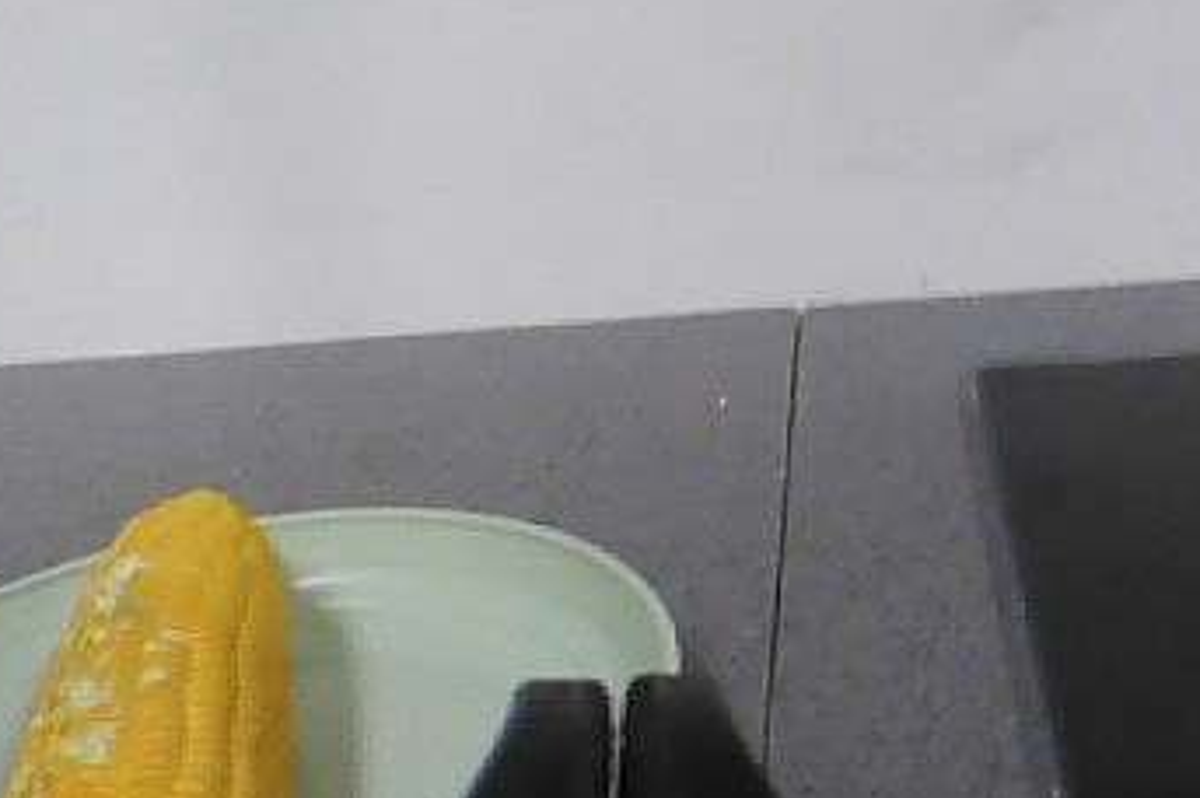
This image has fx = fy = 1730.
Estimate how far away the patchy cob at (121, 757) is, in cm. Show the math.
True span ≈ 5.0 cm
Edge pixels: (21, 748), (297, 773)
Span in pixels = sqrt((297 - 21)^2 + (773 - 748)^2) = 277 px
Depth = focal length * true span / span in pixels = 1730 * 5.0 / 277 = 31.2 cm
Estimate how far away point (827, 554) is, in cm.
41.5
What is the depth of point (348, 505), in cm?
50.8
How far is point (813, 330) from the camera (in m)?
0.573
